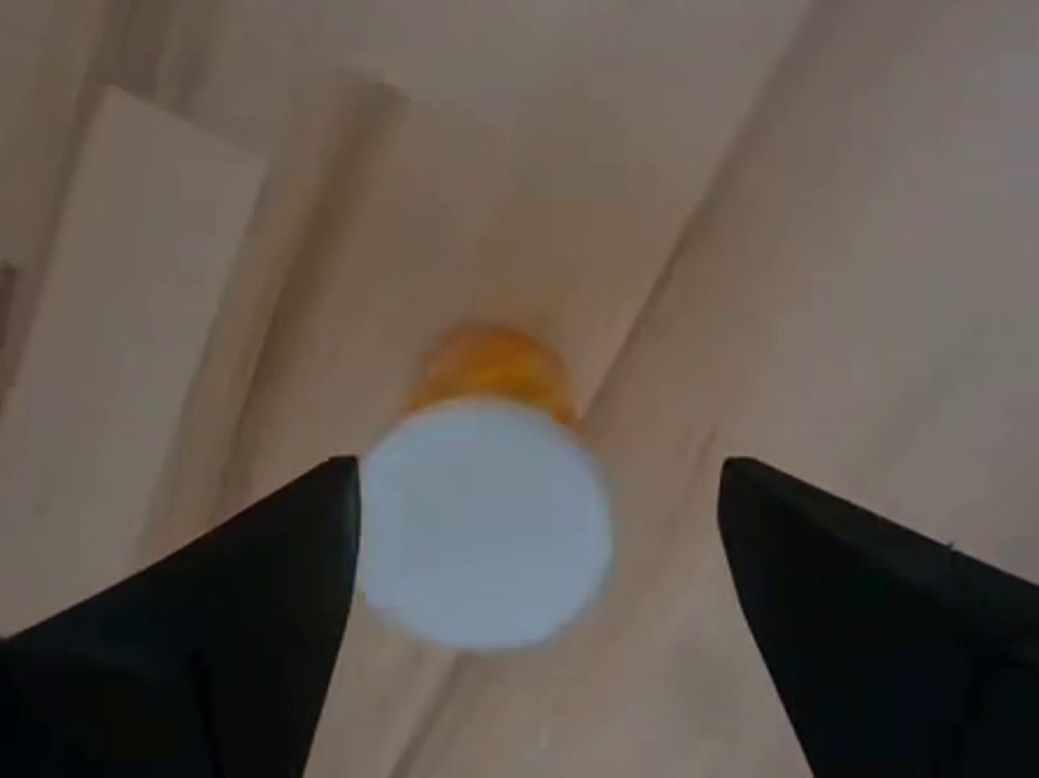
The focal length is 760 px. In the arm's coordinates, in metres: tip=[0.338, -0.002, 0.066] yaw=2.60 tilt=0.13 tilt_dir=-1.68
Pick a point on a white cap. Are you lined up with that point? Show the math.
White cap: at (485, 555)
Where the gripper would land: (550, 466)
Error right in the picture ≈ -0.010 m
Error up in the picture ≈ -0.016 m
Picture right, in the arm's axes = (cos(yaw), sin(yaw)) = (cos(2.60), sin(2.60)) = (-0.857, 0.516)
Picture up, in the arm's axes = (-sin(yaw), cos(yaw)) = (-0.516, -0.857)
Move = error right × picture right + error up × picture up = -0.010 × (-0.857, 0.516) + (-0.016) × (-0.516, -0.857) = (0.017, 0.009) m
New position = tip + move = (0.338, -0.002) + (0.017, 0.009) = (0.355, 0.007) m
Length of the move = √(0.017² + 0.009²) = 0.019 m
Lined up (within 0.02 m)? 0.019 < 0.02, so yes
